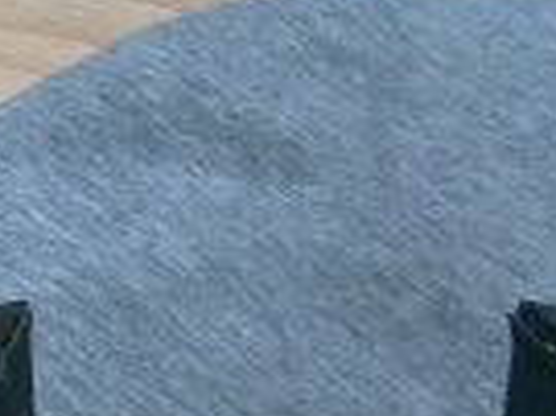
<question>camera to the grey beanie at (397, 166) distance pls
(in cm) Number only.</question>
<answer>15.8</answer>
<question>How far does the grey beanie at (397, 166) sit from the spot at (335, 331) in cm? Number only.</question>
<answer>3.3</answer>
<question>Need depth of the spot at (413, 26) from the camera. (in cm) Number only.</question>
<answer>17.3</answer>
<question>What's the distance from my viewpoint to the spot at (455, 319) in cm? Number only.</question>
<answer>14.3</answer>
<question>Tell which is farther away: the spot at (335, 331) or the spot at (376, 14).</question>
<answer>spot at (376, 14)</answer>
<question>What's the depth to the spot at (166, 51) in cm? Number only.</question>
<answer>16.4</answer>
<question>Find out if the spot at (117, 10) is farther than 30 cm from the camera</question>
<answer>Nope.</answer>
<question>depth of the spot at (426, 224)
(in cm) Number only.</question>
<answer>15.2</answer>
